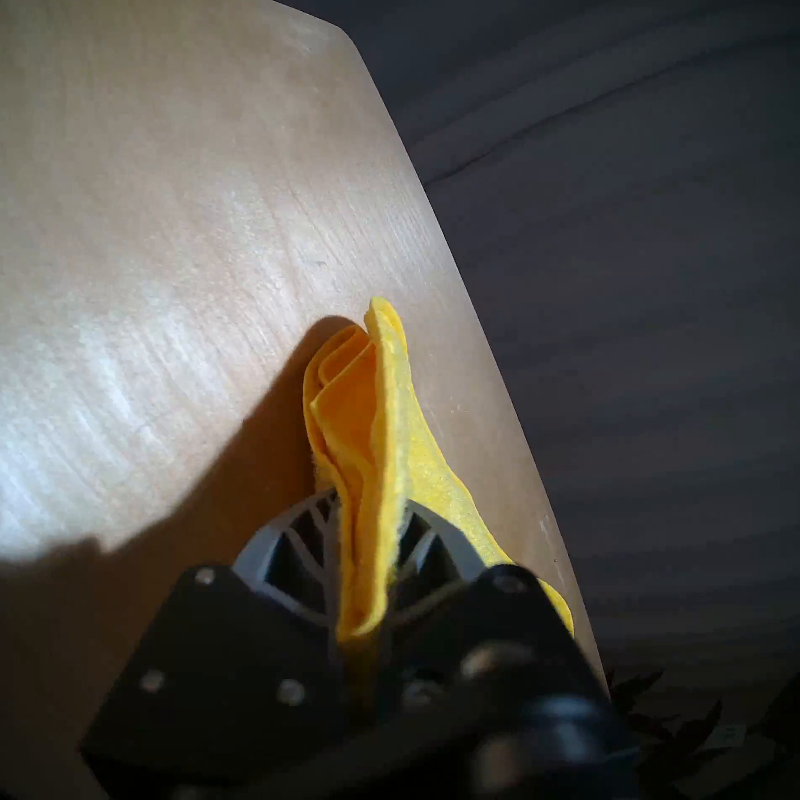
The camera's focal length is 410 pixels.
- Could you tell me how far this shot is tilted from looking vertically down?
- approximately 58 deg
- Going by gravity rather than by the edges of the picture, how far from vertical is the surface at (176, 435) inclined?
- approximately 90 deg
